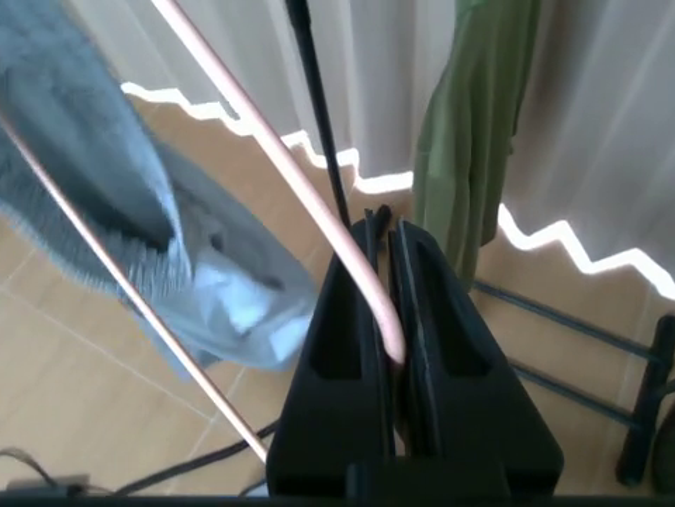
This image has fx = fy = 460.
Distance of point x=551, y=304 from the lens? roughly 106.6 cm
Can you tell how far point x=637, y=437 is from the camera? roughly 90.8 cm
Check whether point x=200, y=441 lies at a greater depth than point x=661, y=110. yes
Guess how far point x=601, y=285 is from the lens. roughly 106.4 cm
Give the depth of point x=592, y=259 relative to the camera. roughly 109.0 cm
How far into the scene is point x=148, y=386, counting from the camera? roughly 116.7 cm
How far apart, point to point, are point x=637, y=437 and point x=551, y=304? roughly 31.9 cm
